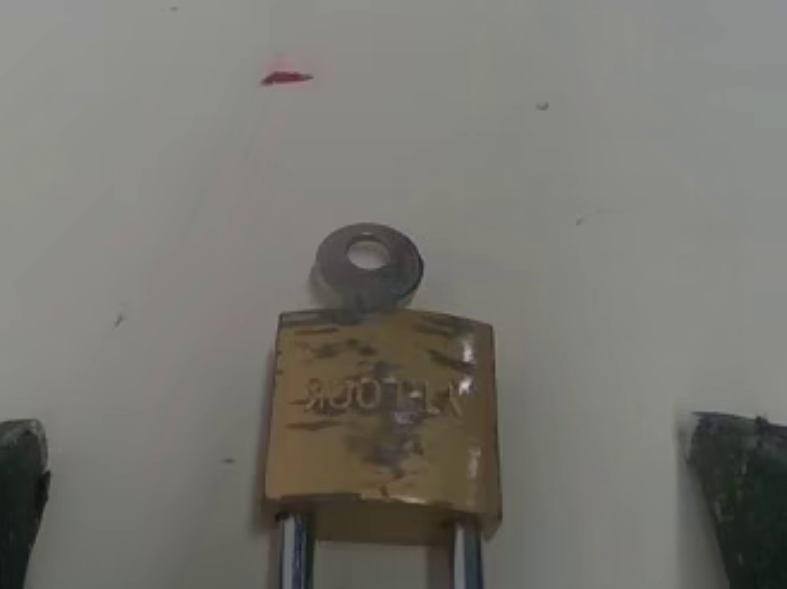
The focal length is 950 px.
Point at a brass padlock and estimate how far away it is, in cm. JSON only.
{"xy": [381, 417], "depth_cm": 9.5}
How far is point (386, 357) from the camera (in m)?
0.098
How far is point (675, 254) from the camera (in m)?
0.122
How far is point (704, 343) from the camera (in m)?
0.115
